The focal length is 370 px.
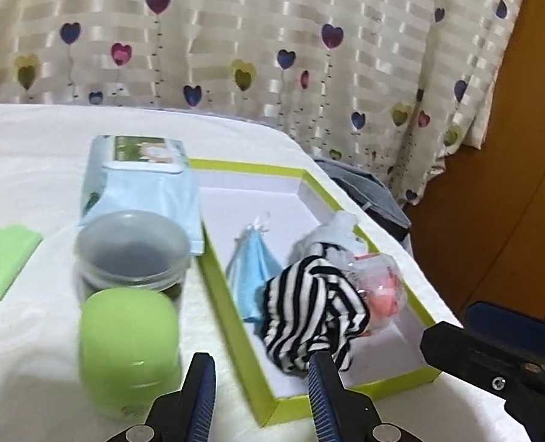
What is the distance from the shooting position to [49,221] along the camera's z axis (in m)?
0.29

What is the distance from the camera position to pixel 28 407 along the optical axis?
0.15m

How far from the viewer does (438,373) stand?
241 mm

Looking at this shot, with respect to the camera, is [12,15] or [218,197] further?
[12,15]

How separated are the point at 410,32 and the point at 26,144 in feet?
3.00

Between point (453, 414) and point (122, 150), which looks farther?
point (122, 150)

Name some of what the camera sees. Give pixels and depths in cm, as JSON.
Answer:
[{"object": "lidded dark jar", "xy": [133, 258], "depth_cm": 20.1}, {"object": "blue wipes pack", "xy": [140, 189], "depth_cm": 25.7}, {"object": "blue face mask", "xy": [254, 264], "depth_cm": 26.9}, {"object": "black-and-white striped cloth", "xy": [312, 319], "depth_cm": 21.8}, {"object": "green jar", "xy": [130, 349], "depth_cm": 14.6}]

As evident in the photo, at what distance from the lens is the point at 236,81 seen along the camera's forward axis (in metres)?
0.82

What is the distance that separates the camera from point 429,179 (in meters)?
1.08

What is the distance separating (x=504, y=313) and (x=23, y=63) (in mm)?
805

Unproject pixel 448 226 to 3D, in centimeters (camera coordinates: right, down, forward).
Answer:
(54.2, 0.4, 106.1)

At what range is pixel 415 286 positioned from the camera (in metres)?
0.36

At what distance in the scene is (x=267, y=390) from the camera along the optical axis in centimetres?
18.1

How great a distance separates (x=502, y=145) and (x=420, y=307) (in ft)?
2.85

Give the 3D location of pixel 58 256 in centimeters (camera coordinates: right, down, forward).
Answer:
(-16.7, 2.4, 25.7)

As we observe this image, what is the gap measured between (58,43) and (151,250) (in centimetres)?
62.3

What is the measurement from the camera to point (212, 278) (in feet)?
0.86

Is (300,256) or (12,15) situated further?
(12,15)
